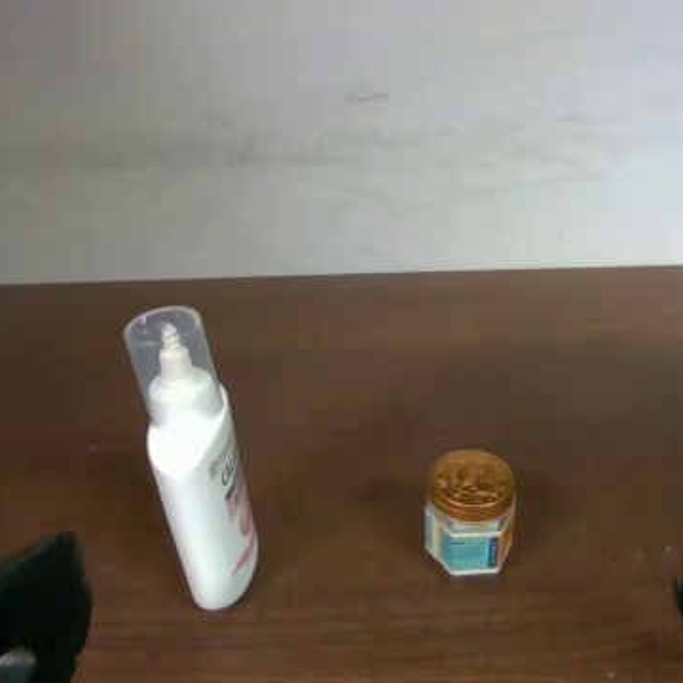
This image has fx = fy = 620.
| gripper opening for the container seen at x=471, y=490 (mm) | 41 |
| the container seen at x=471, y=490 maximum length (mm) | 59 |
